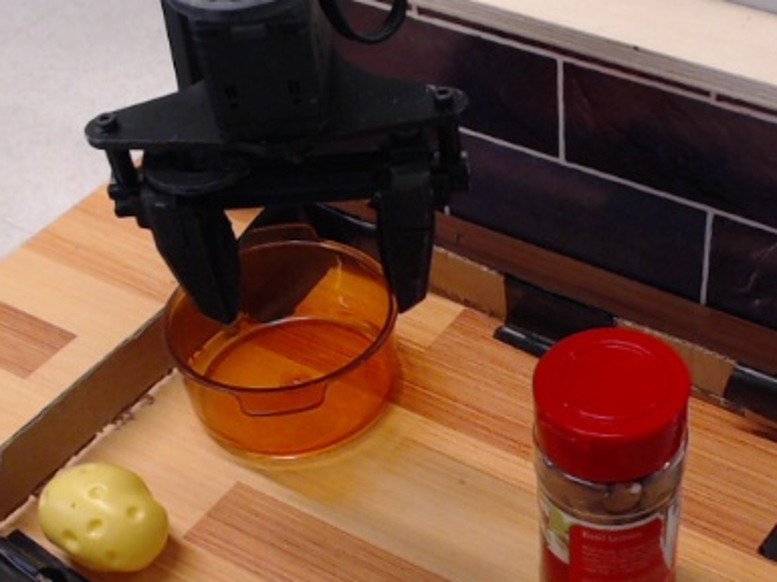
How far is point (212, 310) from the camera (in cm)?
37.1
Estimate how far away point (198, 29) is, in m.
0.30
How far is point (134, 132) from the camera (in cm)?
33.1
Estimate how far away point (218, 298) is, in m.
0.37
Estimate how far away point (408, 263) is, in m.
0.36
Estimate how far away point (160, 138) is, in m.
0.33
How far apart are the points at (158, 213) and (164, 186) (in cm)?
0.7
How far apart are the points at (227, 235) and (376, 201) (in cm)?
6.1
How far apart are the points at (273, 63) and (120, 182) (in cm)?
6.7
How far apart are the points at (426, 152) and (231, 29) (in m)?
0.07
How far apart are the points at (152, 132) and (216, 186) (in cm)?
2.3
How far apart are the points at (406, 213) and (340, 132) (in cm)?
3.0
